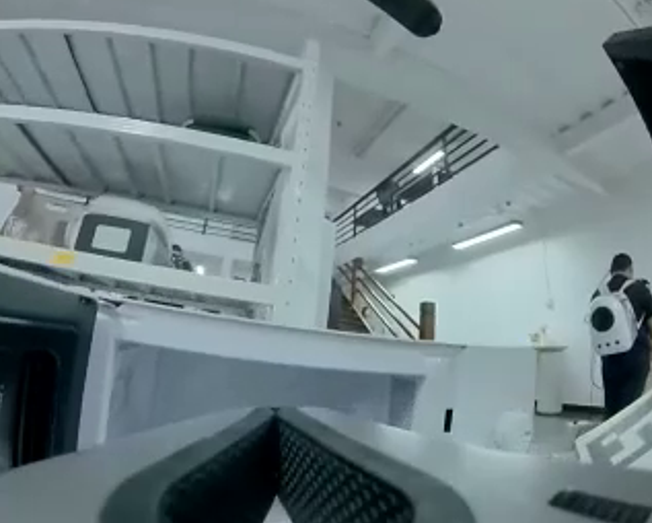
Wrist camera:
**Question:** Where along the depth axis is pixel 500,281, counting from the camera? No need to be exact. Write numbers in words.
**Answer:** Four hundred sixteen centimetres.

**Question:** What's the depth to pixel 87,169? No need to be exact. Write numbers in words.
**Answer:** Ninety-eight centimetres.

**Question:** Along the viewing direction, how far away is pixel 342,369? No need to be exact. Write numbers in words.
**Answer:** Twenty-six centimetres.

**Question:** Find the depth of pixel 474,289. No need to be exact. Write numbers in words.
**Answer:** Four hundred fifty-two centimetres.

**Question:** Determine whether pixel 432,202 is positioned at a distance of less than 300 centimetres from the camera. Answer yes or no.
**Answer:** No.

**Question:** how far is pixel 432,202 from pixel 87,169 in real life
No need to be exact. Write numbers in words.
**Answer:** Three hundred ninety-seven centimetres.

